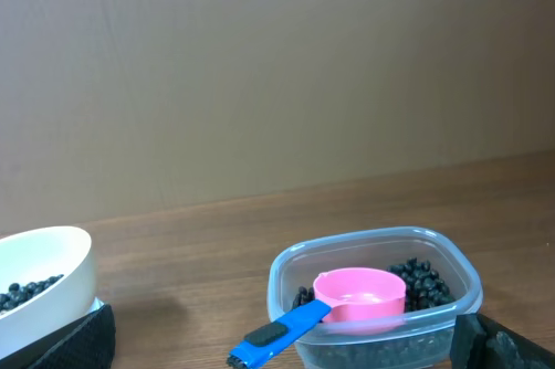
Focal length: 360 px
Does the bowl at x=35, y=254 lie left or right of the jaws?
Left, judging by the image.

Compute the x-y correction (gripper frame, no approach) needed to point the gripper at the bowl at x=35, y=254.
Go 0.282 m to the left and 0.149 m down.

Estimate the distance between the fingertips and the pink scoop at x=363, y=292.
It's 0.234 m.

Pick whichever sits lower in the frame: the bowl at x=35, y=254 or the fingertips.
In the frame, the fingertips appear lower than the bowl at x=35, y=254.

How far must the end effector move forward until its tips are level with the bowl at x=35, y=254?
The bowl at x=35, y=254: 0.257 m.

